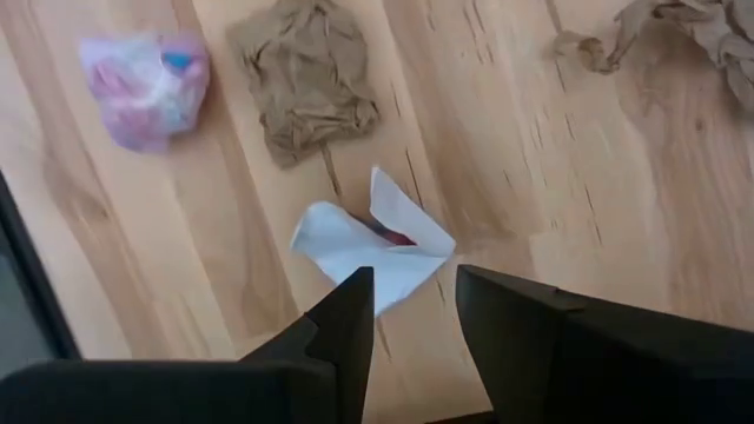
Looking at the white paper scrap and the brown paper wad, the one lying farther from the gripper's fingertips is the brown paper wad.
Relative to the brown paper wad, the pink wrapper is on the left in the image.
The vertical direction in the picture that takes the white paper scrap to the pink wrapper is up.
